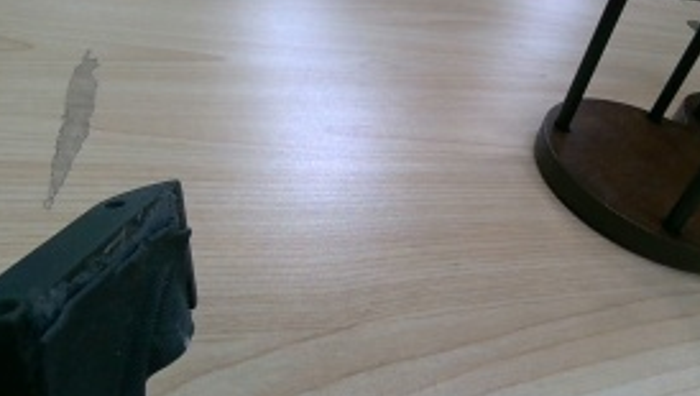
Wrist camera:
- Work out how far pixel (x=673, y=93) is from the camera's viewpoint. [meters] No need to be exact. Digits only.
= 0.25
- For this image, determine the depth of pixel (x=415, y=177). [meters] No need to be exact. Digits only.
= 0.21
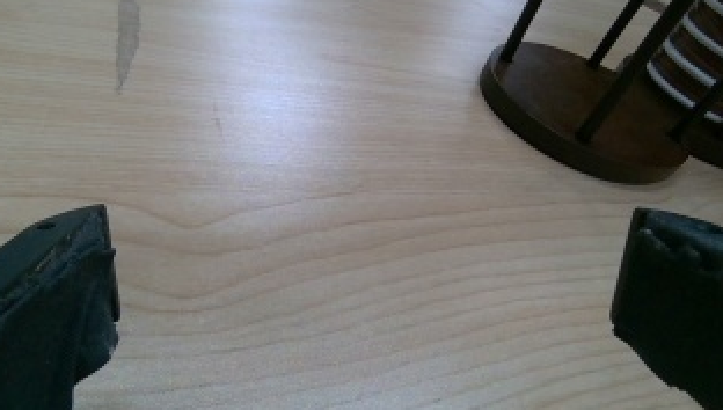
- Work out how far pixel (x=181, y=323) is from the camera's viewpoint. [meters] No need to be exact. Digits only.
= 0.12
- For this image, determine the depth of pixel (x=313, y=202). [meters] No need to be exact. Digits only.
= 0.17
